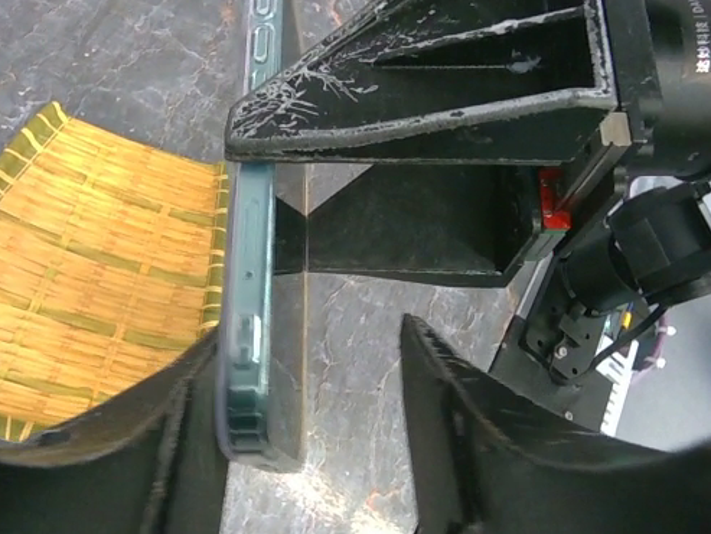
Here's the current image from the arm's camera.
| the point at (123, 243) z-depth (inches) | 15 |
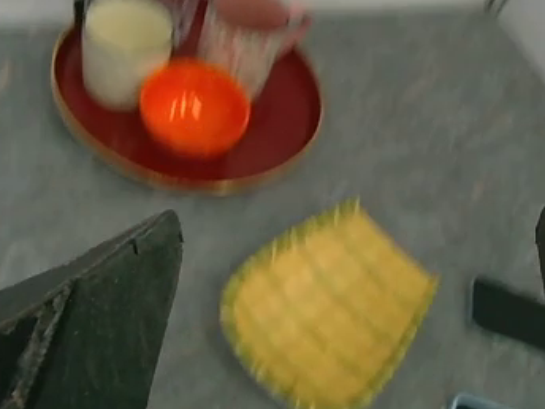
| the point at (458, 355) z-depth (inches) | 25 |
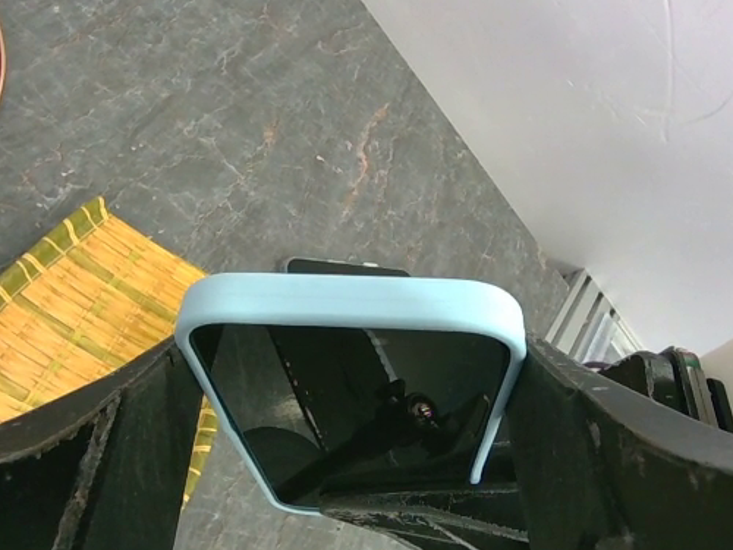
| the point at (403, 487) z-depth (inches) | 8 |
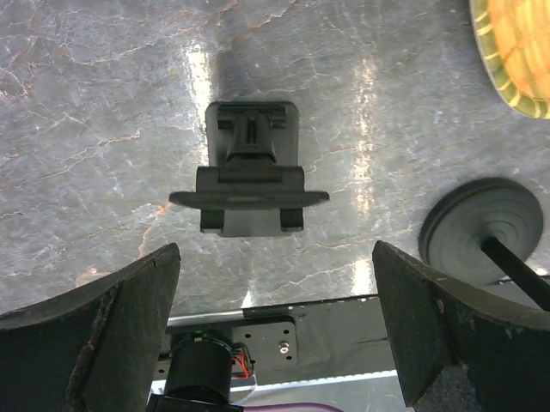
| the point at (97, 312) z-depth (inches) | 3 |
